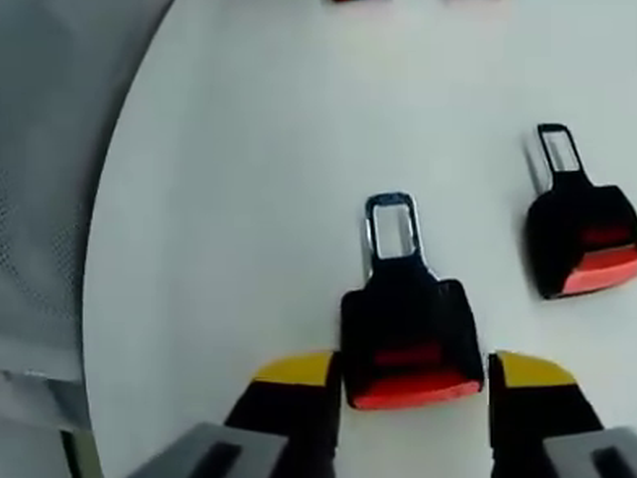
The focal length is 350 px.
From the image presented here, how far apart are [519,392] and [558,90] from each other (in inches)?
7.17

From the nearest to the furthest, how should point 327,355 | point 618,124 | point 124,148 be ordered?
1. point 327,355
2. point 618,124
3. point 124,148

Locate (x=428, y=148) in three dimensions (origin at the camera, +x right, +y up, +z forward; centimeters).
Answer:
(5.4, 4.5, 16.2)

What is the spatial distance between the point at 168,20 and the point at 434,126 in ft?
0.941

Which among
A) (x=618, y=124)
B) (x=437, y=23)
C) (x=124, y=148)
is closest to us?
(x=618, y=124)

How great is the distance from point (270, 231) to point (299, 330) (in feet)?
0.161

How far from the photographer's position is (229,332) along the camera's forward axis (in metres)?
0.155

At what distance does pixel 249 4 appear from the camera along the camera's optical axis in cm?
24.5

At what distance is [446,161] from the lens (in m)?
0.158

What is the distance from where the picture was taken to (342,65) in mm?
194

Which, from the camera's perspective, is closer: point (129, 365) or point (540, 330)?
point (540, 330)

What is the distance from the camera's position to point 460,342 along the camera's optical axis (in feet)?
0.348

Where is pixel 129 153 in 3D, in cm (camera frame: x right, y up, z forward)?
(-13.7, 5.4, 21.1)

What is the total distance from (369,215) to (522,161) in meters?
0.084

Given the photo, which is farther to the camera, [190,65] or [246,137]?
[190,65]

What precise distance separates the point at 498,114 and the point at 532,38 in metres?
0.087

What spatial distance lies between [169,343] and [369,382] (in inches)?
4.19

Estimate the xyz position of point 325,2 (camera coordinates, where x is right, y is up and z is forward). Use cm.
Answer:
(-0.4, 18.3, 22.4)

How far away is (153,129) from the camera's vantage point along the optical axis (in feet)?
0.697

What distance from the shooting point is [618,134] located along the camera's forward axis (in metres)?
0.138

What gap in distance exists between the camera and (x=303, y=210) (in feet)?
0.544

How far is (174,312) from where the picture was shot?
0.164 metres

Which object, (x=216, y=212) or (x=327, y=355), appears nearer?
(x=327, y=355)
